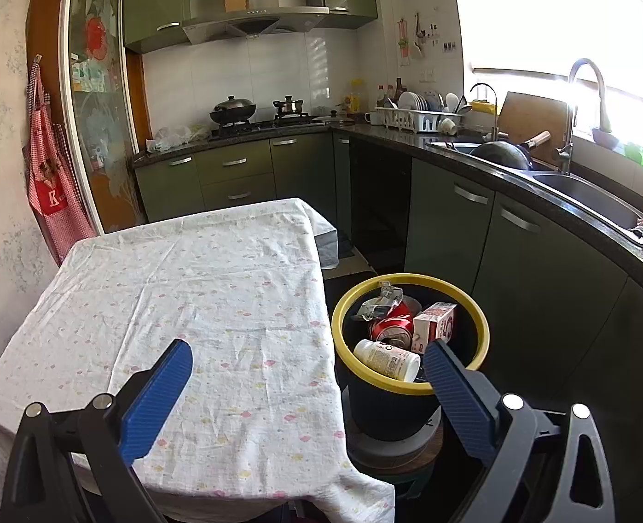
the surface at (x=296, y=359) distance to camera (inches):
11.2
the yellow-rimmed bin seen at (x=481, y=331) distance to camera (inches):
13.8
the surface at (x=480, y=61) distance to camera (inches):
39.6
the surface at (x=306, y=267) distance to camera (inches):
16.9
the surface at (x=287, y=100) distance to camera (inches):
66.7
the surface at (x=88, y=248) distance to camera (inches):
20.7
